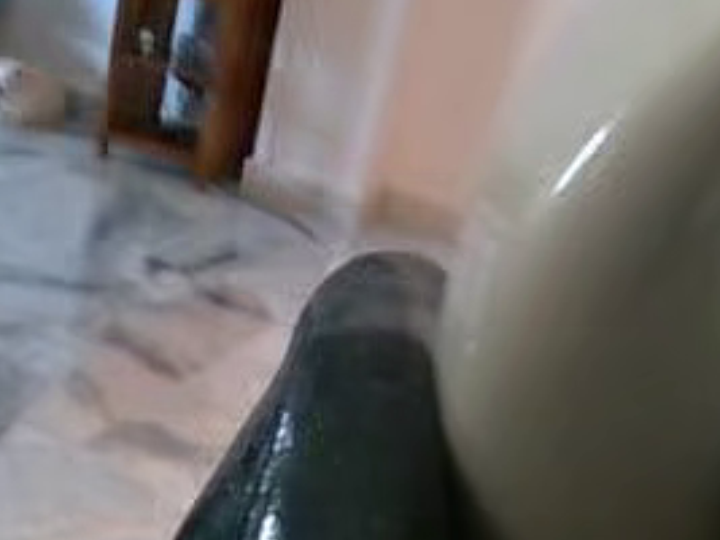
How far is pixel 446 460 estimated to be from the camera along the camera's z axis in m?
0.067

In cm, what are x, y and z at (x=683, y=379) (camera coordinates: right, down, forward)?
(1.8, 0.6, 6.2)

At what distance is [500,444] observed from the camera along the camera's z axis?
6.5 cm

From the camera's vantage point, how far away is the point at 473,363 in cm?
6.4

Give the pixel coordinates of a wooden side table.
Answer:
(195, 14)

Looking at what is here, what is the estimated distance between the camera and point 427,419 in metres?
0.067

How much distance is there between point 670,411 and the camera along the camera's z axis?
2.45 inches

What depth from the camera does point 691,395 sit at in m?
0.062

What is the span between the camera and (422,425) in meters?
0.066

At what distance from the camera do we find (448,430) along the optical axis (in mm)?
67
